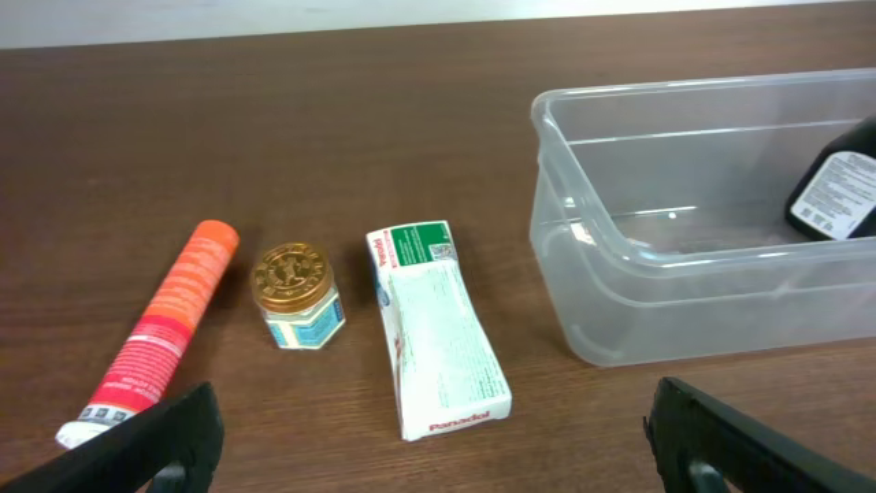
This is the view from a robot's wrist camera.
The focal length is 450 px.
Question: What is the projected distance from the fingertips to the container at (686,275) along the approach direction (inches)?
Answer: That'd be 3.2 inches.

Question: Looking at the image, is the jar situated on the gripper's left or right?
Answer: Hmm, left.

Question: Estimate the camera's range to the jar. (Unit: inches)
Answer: Around 8.8 inches.

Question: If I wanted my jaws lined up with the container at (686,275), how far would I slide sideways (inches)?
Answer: Just about 3.8 inches to the right.

